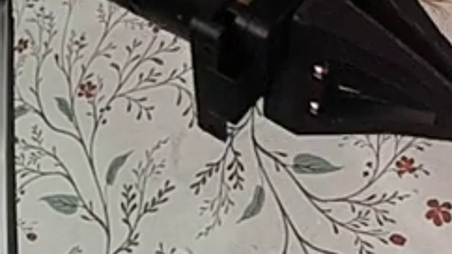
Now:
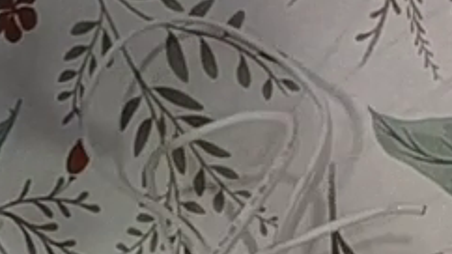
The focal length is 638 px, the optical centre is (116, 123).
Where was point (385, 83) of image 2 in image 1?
out of view
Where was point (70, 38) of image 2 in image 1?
out of view
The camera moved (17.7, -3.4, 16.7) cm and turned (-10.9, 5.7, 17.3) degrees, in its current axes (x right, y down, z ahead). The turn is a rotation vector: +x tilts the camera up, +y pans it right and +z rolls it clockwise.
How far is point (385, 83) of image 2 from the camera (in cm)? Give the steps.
Same point in image 1: out of view, so can't triangulate
Depth by eye: about 13.1 cm
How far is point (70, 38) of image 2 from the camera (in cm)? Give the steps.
Same point in image 1: out of view, so can't triangulate
Depth by eye: about 16.9 cm
